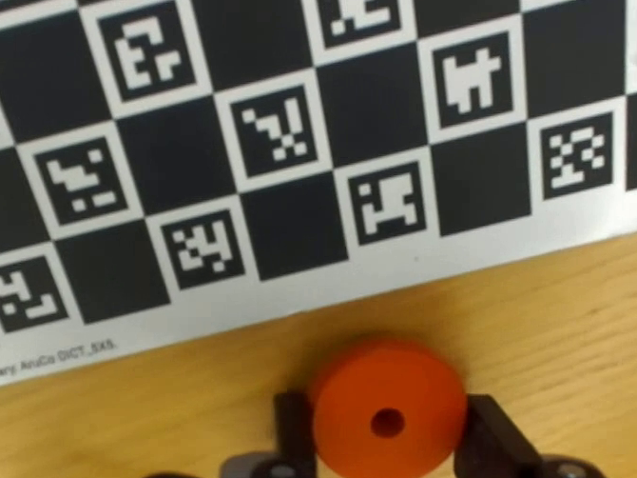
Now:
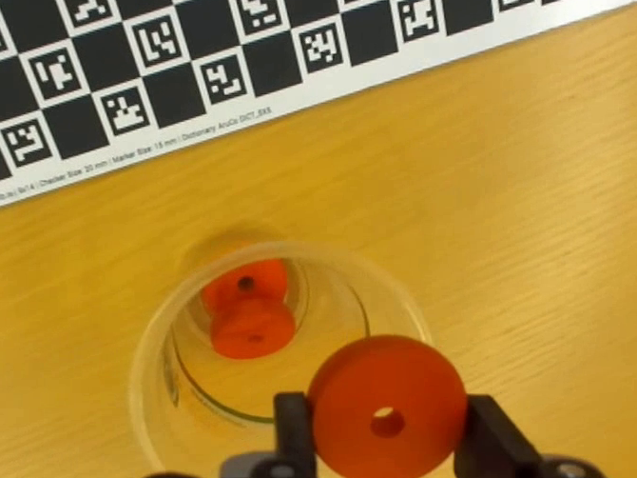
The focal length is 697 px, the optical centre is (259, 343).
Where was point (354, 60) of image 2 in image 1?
[266, 271]
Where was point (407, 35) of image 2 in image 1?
[366, 234]
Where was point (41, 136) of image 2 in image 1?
out of view
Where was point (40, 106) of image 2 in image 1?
out of view
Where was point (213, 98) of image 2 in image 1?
[8, 324]
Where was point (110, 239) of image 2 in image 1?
out of view
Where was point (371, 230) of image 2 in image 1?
out of view
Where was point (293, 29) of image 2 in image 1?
[148, 219]
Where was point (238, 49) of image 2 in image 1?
[45, 247]
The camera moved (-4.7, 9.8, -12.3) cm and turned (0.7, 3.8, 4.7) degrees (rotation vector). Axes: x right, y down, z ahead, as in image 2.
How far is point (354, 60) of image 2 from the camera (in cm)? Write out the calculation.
Same point in image 1: (266, 271)
Lens distortion: small
With the camera's turn undone = (266, 271) rotated by (-0.7, -3.8, -4.7) degrees = (214, 281)
Disparity in y = 281 - 60 = 221 px
Pixels from centre = 281 - 343 = -62 px
Depth = (focal length * move down - pixels from centre * move ahead) / disparity = (697 * 9.8 - (-62) * (-12.3)) / 221 = (6830.6 - 762.6) / 221 = 6068 / 221 = 27.5 cm
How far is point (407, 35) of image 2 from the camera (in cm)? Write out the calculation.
Same point in image 1: (366, 234)
Lens distortion: small
With the camera's turn undone = (366, 234) rotated by (-0.7, -3.8, -4.7) degrees = (310, 237)
Disparity in y = 237 - 35 = 202 px
Pixels from centre = 237 - 343 = -106 px
Depth = (focal length * move down - pixels from centre * move ahead) / disparity = (697 * 9.8 - (-106) * (-12.3)) / 202 = (6830.6 - 1303.8) / 202 = 5526.8 / 202 = 27.4 cm
